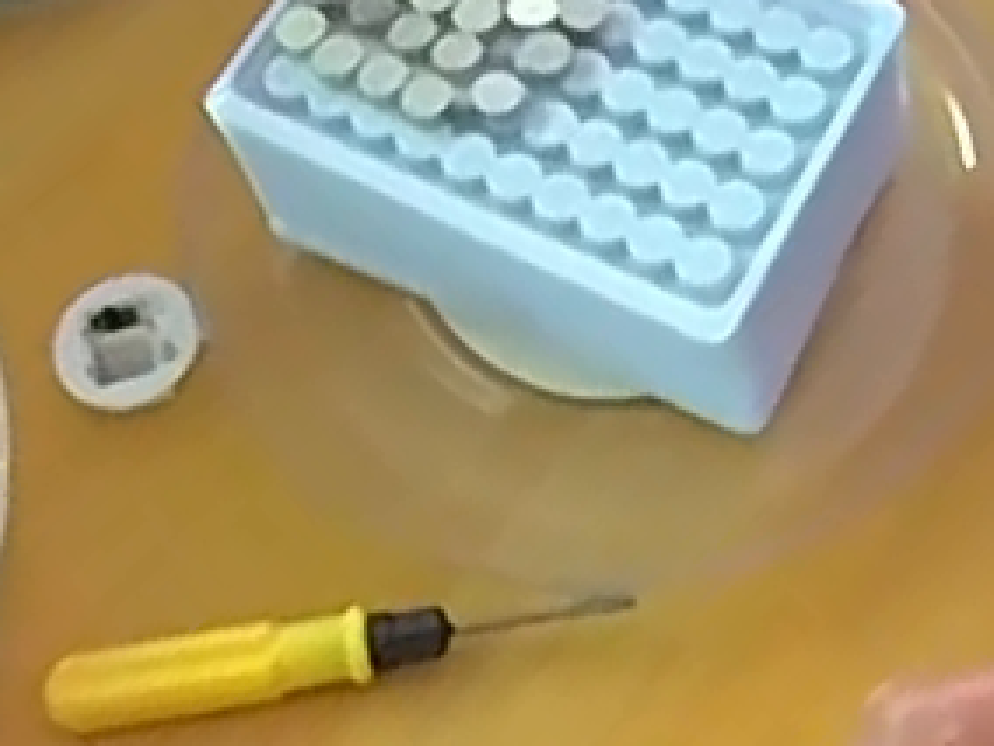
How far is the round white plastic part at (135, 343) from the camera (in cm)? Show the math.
Endpoints: (51, 344), (202, 343)
True size ≈ 3.5 cm
Apparent size = √((202 − 51)² + (344 − 343)²) = 151 px
Focal length ≈ 2000 px
Distance = focal length × true size ÷ apparent size = 2000 × 3.5 ÷ 151 = 46.4 cm
